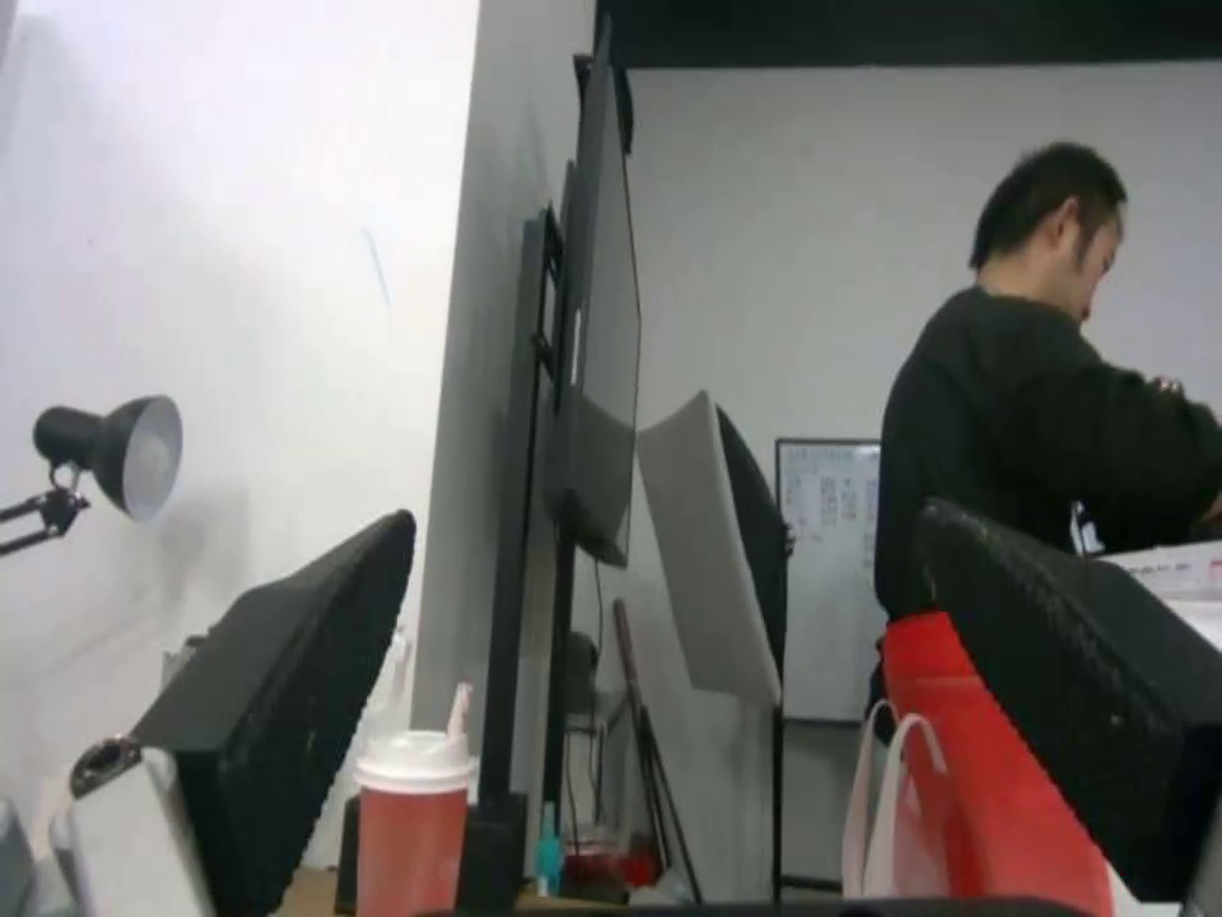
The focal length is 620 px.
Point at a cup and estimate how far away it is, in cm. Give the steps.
Location: (410, 829)
Endpoints: (358, 800), (467, 801)
Span in the image = √((467 - 358)² + (801 - 800)²) = 109 px
Real span ≈ 7.7 cm
Depth = focal length × real span / span in the image = 620 × 7.7 / 109 = 43.8 cm
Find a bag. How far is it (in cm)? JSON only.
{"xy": [982, 763], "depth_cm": 29.7}
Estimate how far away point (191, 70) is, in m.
1.052
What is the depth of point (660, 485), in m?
2.018
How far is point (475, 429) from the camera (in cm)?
105.3
